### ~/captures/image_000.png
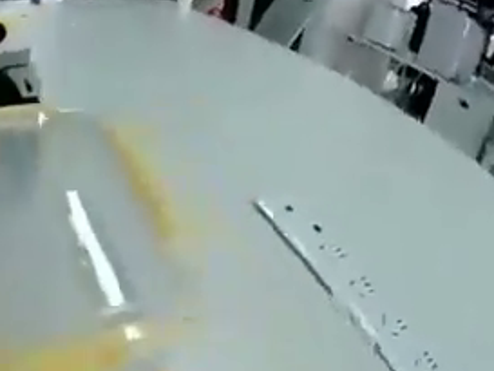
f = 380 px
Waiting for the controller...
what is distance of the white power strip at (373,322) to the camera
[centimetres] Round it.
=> 27cm
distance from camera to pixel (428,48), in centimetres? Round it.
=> 212cm
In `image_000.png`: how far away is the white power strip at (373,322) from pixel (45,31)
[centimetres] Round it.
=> 95cm
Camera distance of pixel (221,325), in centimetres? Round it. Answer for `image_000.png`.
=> 24cm
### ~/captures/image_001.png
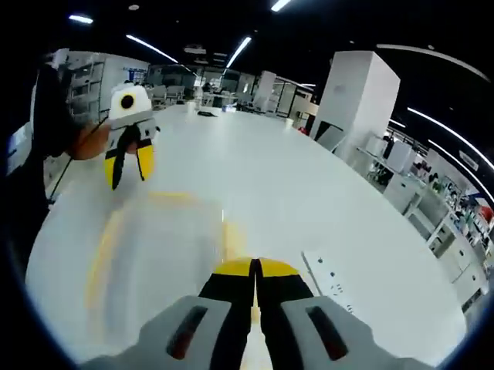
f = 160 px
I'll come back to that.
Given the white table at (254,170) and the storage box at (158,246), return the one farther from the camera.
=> the white table
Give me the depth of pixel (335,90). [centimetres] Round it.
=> 248cm
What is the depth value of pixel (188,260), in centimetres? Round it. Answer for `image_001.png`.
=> 20cm
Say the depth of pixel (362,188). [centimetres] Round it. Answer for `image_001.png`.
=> 62cm
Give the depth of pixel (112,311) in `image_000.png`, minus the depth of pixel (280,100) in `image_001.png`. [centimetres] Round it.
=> -557cm
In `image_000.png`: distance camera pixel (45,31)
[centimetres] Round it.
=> 82cm
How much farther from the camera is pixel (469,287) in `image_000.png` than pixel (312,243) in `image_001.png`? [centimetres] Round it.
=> 6cm
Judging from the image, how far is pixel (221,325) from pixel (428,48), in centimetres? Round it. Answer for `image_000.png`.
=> 242cm
